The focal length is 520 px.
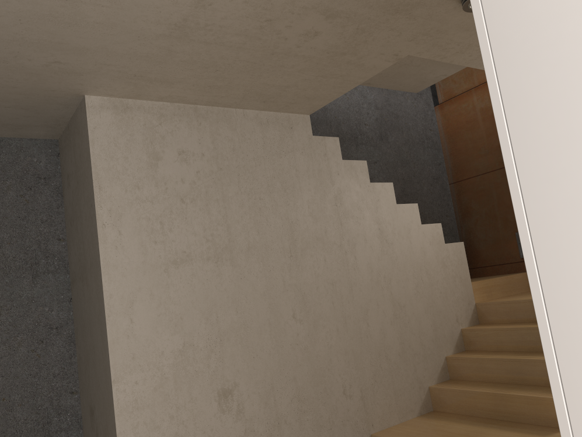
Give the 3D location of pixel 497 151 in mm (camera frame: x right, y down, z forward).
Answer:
(2142, -693, 5362)

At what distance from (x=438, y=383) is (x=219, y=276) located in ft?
6.70

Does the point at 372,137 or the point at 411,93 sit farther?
the point at 411,93

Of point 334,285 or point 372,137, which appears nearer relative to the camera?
point 334,285

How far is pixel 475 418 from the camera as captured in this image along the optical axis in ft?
11.9

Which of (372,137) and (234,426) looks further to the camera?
(372,137)

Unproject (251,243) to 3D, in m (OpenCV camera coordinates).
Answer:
(-0.25, 0.16, 3.37)

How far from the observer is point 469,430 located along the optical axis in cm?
337

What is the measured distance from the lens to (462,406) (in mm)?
3749

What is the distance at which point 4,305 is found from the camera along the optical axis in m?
3.23

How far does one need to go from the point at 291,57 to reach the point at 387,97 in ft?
9.69

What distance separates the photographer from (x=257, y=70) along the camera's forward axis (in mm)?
2955

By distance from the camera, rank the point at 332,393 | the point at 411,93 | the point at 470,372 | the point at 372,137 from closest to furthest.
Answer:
the point at 332,393
the point at 470,372
the point at 372,137
the point at 411,93

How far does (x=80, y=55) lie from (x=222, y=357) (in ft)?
6.01

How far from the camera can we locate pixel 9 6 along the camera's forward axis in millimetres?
2039

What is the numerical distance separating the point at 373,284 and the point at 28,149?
8.51 ft

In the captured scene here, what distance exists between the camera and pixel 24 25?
7.16 feet

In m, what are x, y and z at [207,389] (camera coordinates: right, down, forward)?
(-0.49, 1.00, 3.01)

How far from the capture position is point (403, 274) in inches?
161

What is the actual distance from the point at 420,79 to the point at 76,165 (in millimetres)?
2770

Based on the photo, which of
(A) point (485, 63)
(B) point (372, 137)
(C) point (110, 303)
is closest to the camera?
(A) point (485, 63)

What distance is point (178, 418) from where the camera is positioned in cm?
289

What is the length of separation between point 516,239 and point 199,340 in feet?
11.8
